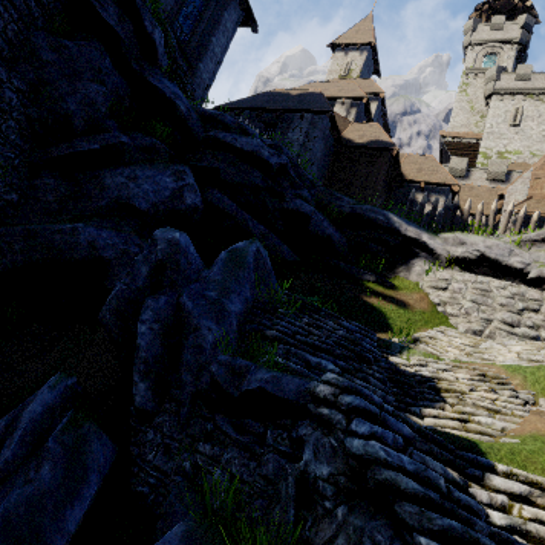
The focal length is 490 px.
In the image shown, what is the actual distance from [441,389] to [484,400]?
26.2 inches

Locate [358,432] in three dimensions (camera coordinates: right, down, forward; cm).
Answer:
(81, 159, 535)

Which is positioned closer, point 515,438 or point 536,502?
point 536,502

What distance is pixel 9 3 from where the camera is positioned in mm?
11671

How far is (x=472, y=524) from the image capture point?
5107 millimetres

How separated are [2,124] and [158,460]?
31.5 feet

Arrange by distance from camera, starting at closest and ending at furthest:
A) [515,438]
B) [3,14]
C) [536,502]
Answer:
[536,502] < [515,438] < [3,14]

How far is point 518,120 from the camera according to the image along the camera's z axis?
52.2 m

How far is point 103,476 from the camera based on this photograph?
7.22m

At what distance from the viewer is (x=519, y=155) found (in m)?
51.0

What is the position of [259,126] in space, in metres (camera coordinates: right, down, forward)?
(-0.90, -8.45, 27.59)

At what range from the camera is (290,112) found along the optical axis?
27.1m

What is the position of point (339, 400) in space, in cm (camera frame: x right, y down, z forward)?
(67, 137, 574)

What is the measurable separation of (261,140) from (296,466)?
46.0 ft

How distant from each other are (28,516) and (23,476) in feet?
1.91

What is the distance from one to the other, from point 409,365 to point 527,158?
47068mm

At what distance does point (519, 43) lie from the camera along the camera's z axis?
193 ft

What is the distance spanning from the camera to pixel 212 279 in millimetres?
10278

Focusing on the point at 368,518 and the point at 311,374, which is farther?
the point at 311,374

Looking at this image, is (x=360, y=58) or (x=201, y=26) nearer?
(x=201, y=26)

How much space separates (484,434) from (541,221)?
2270 centimetres

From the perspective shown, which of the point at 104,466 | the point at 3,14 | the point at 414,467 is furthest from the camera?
the point at 3,14

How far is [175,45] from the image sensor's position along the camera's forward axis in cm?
1790
